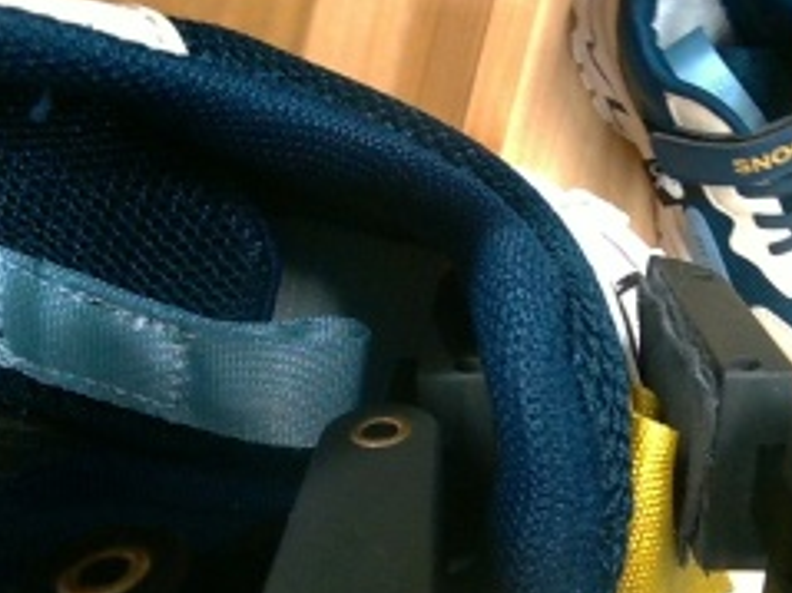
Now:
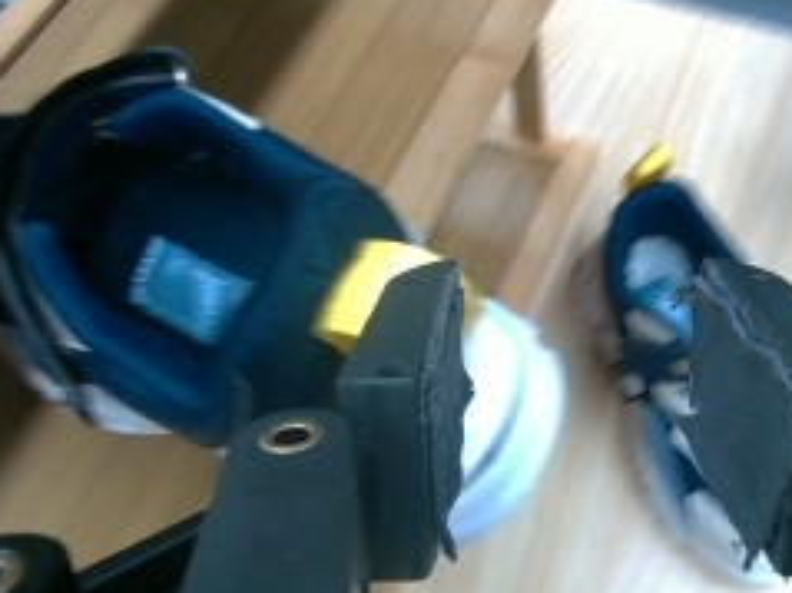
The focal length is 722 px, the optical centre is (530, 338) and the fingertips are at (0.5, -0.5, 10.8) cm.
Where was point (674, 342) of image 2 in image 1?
[731, 138]
